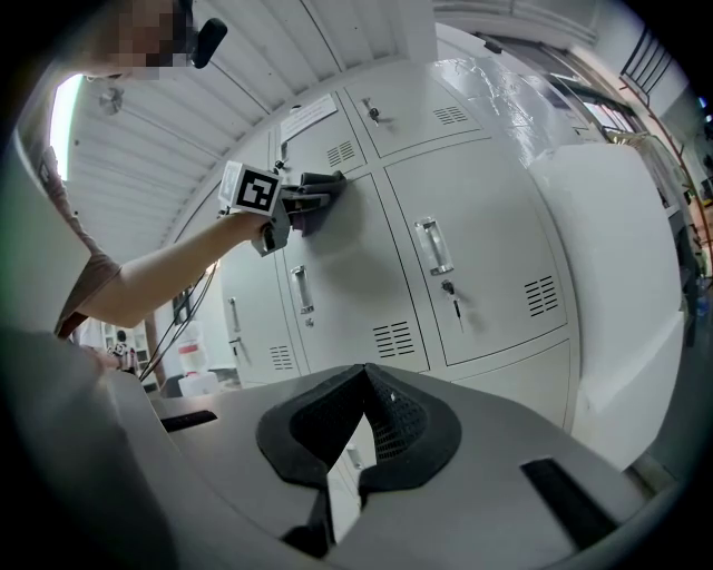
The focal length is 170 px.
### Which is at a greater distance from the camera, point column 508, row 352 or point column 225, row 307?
The more distant is point column 225, row 307.

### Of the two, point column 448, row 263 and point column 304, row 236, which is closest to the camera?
That would be point column 448, row 263.

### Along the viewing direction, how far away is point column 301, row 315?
It's 36.5 cm away.

